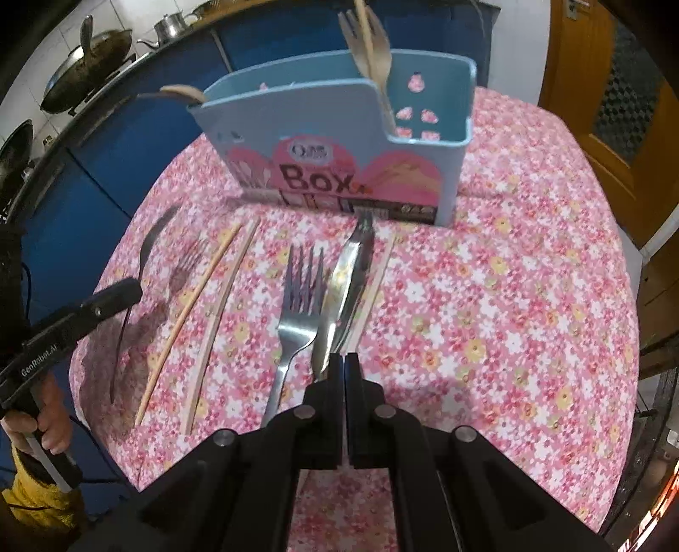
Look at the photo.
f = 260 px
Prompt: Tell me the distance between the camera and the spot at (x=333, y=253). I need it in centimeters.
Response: 17.6 centimetres

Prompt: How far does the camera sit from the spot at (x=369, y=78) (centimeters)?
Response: 12.3 centimetres

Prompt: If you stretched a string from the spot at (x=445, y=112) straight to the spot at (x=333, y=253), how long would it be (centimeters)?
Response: 13.0 centimetres

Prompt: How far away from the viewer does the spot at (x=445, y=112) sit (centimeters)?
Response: 13.6 centimetres

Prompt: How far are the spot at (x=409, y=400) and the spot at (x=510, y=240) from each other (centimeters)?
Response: 13.8 centimetres

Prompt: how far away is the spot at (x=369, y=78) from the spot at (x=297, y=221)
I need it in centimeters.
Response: 12.0 centimetres

